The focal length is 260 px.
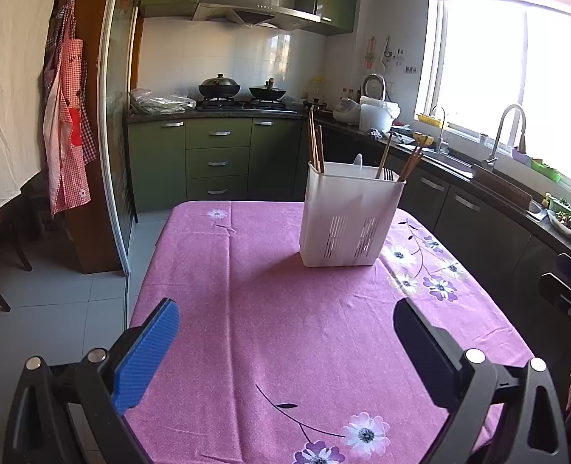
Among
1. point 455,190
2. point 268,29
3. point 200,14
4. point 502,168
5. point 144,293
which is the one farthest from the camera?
point 268,29

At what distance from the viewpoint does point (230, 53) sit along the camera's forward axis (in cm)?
183.0

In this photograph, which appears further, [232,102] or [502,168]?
[232,102]

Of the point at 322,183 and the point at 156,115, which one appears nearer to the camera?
the point at 322,183

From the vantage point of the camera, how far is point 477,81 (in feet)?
3.701

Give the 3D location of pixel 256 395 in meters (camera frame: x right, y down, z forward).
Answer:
(-0.030, 0.166, 0.227)

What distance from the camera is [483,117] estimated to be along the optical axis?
3.875ft

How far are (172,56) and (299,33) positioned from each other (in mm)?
1207

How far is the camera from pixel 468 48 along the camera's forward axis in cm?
108.4

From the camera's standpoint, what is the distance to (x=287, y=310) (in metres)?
0.337

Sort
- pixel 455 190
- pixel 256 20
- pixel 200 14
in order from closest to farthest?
pixel 455 190, pixel 200 14, pixel 256 20

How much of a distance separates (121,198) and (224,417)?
1.504 metres

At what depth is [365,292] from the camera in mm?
379

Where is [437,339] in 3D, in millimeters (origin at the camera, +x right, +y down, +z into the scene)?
(52, 37, 74)

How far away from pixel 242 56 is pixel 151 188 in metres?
1.370

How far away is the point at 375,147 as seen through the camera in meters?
1.258

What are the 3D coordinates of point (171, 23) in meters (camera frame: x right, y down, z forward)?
(-0.939, -1.702, 1.476)

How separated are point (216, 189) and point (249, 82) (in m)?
1.036

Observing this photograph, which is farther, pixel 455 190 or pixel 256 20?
pixel 256 20

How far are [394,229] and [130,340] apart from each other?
582 mm

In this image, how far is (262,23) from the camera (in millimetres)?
1732

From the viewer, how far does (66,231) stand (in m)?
1.500

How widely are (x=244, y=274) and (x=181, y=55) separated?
2.138 m
